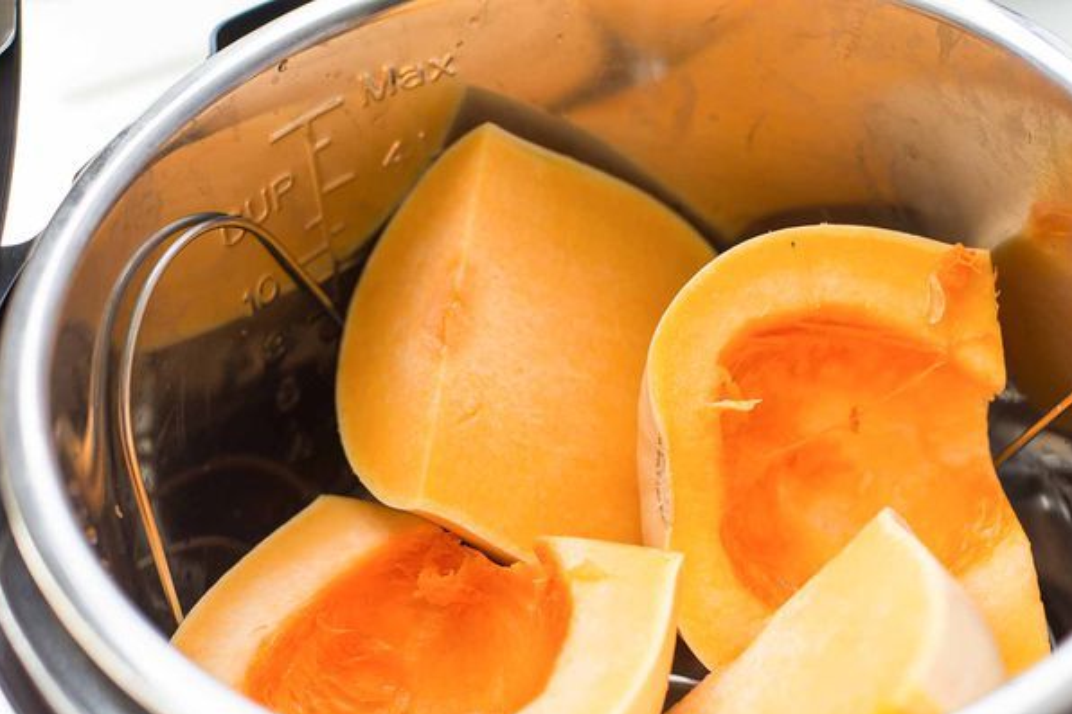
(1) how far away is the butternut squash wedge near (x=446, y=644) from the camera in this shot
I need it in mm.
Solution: 429
